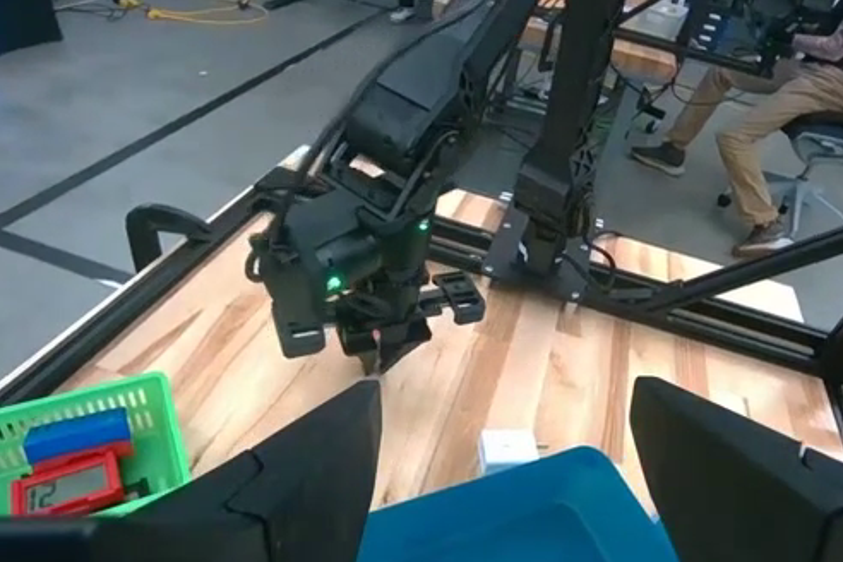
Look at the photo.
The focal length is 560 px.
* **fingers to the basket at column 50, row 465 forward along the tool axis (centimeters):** 22.9
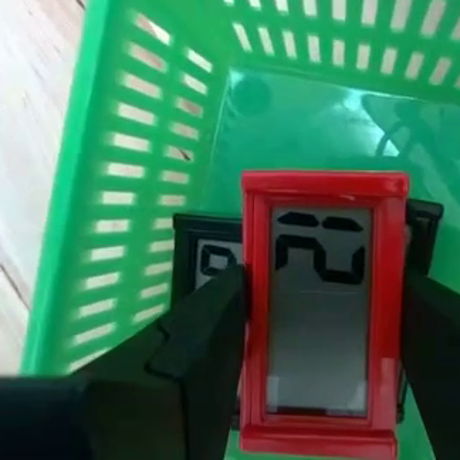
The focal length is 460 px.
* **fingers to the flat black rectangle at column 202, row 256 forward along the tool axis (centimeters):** 2.6
